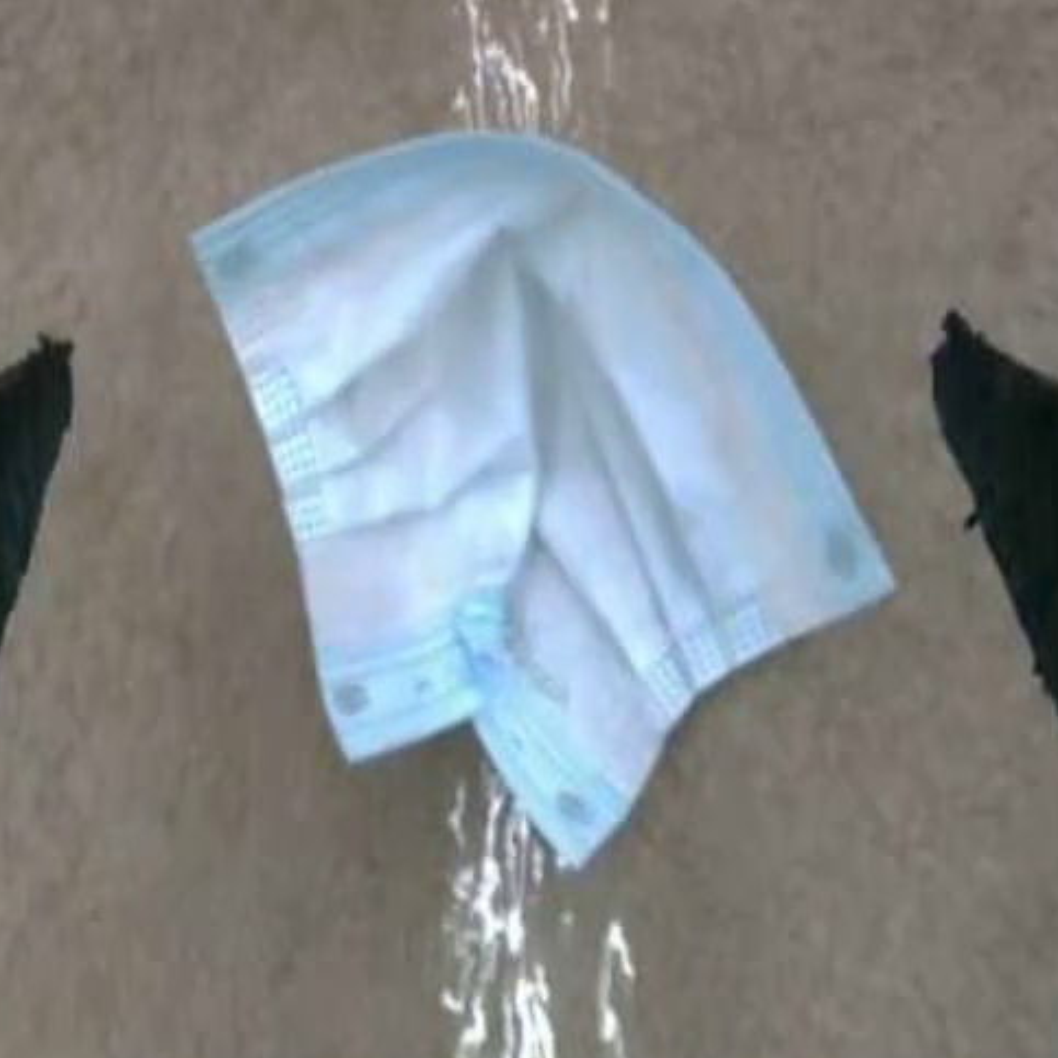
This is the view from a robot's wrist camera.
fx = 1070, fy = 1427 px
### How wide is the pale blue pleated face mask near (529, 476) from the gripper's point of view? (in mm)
Approximately 102 millimeters.

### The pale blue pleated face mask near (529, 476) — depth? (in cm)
Roughly 22.1 centimeters.

